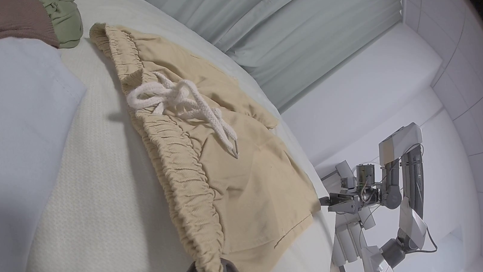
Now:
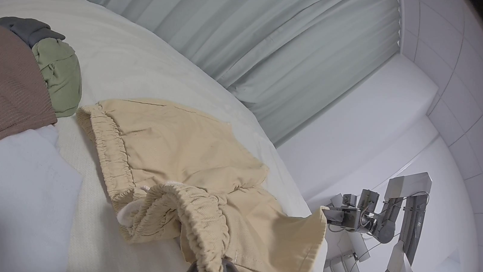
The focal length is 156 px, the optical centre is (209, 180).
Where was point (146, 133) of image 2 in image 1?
[156, 54]
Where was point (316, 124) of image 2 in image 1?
[319, 90]
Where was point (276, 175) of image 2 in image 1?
[283, 133]
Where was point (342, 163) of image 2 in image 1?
[347, 129]
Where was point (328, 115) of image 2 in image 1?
[331, 80]
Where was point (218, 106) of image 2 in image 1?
[220, 63]
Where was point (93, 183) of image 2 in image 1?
[99, 94]
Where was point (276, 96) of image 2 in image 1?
[277, 59]
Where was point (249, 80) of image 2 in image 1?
[248, 44]
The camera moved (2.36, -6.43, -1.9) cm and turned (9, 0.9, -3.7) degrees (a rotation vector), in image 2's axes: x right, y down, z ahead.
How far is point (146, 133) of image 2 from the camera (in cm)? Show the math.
Match in image 1: (156, 54)
Lens distortion: too large to triangulate
Estimated depth ≈ 18.1 cm
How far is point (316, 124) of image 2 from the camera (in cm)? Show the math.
Match in image 1: (319, 90)
Lens distortion: too large to triangulate
Estimated depth ≈ 181.0 cm
